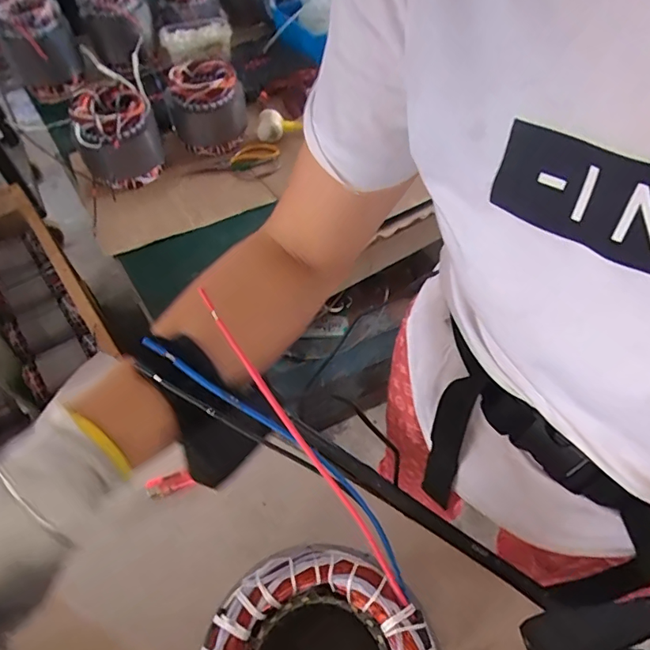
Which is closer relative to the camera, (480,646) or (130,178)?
(480,646)

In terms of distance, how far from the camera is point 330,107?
0.273 meters

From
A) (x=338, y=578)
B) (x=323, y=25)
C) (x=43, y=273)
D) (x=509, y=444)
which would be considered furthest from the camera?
(x=43, y=273)

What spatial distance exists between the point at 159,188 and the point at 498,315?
84.1cm

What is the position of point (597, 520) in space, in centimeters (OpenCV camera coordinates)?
(19.3, 13.9, 33.7)

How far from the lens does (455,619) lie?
429 millimetres

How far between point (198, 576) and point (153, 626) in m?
0.054

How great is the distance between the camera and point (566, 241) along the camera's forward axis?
0.707 feet

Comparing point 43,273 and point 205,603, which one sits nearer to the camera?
point 205,603

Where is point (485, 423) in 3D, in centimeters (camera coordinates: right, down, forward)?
(12.2, 7.5, 36.0)

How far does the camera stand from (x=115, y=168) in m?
0.862

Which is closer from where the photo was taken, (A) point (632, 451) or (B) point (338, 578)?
(A) point (632, 451)

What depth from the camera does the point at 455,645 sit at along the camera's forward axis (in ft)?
1.367

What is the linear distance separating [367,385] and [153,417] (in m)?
1.096

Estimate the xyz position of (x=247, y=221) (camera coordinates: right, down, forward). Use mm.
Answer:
(-146, -195, 890)

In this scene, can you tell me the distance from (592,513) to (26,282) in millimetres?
1394

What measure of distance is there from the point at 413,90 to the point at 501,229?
0.265 ft

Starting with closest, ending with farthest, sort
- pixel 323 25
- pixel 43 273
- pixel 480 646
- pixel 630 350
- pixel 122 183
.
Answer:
pixel 630 350
pixel 480 646
pixel 122 183
pixel 323 25
pixel 43 273

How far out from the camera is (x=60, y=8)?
1215mm

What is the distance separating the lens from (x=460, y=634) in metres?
0.421

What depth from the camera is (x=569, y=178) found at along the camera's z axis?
0.203m

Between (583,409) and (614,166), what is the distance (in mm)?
134

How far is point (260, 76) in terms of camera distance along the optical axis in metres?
1.184
